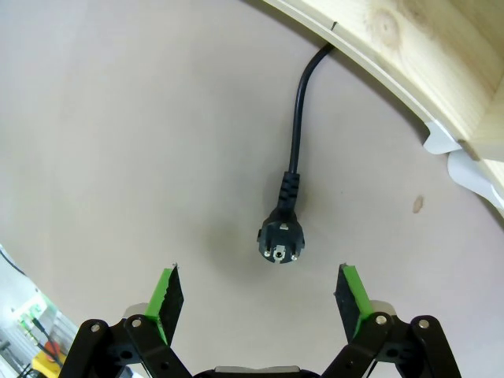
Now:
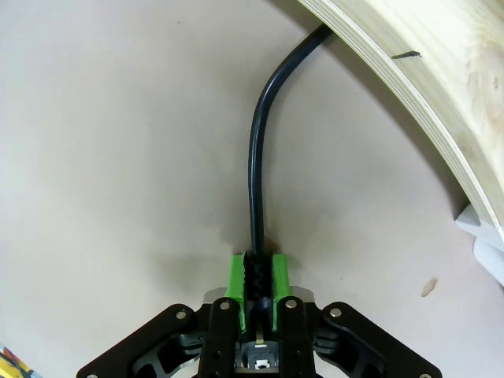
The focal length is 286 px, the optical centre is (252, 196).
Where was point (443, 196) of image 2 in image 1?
[407, 126]
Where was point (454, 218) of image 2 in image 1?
[422, 144]
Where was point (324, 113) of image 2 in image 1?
[313, 78]
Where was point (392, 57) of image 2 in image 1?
[331, 29]
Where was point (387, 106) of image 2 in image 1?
[352, 70]
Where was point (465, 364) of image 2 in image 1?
[482, 303]
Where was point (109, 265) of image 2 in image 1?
[176, 194]
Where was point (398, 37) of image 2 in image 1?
[326, 18]
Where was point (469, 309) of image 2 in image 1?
[465, 233]
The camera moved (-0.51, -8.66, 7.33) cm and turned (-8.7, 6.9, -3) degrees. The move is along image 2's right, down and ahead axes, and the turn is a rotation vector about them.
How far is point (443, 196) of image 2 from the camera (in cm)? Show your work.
Same point in image 1: (407, 126)
Lens distortion: too large to triangulate
Depth by eye: about 14.7 cm
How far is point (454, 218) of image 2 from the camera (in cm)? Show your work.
Same point in image 1: (422, 144)
Lens distortion: too large to triangulate
Depth by eye: about 15.2 cm
